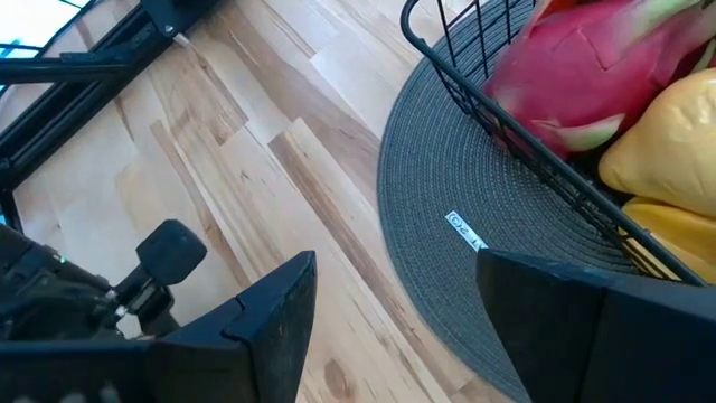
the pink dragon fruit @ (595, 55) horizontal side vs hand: right
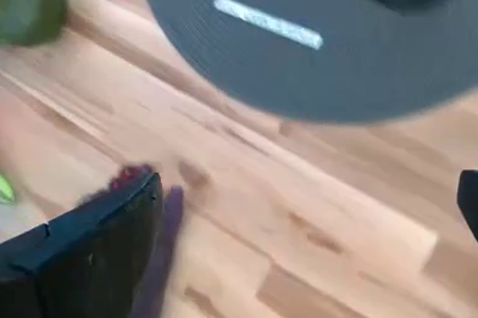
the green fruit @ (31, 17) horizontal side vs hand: left
